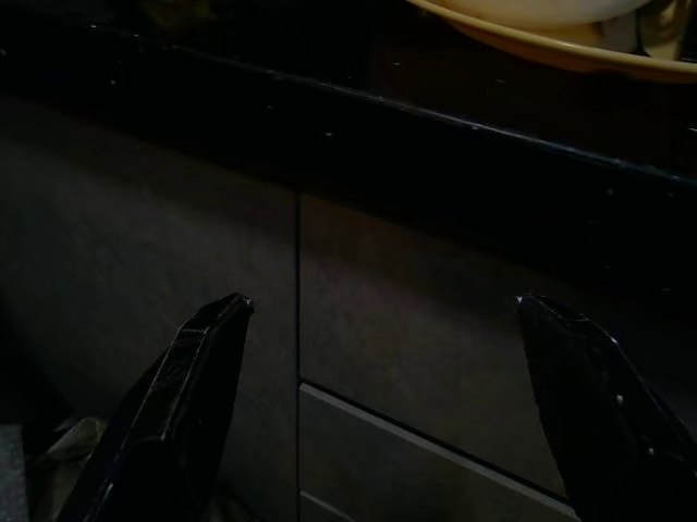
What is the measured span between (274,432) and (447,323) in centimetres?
25.5

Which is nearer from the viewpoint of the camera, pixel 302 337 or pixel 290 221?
pixel 290 221

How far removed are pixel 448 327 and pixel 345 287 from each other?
0.06 metres

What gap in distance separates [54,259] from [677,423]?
451 mm

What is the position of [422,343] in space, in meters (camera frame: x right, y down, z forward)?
(0.042, 0.052, 0.262)

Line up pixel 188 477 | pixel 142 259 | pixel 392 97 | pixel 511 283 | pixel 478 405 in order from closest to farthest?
pixel 188 477 < pixel 392 97 < pixel 511 283 < pixel 478 405 < pixel 142 259

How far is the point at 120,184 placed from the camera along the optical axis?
11.40 inches

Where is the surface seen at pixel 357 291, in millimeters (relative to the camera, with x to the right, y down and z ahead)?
(4, 21, 259)

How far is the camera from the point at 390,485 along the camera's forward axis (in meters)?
0.39

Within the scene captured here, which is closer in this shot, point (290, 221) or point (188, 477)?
point (188, 477)

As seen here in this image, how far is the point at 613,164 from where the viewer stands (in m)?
0.14

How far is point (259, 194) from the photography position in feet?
0.80

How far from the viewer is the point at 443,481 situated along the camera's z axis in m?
0.34

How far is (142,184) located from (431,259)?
0.617 ft

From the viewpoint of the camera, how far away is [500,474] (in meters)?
0.30

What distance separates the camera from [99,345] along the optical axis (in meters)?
0.47

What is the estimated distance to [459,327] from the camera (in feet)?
0.79

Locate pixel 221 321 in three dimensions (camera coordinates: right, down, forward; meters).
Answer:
(-0.026, 0.013, 0.090)

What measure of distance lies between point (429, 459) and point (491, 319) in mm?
161

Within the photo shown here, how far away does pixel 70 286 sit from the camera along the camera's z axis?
413 millimetres

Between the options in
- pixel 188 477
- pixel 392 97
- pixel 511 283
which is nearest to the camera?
pixel 188 477

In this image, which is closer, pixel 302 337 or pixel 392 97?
pixel 392 97

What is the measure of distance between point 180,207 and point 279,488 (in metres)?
0.38
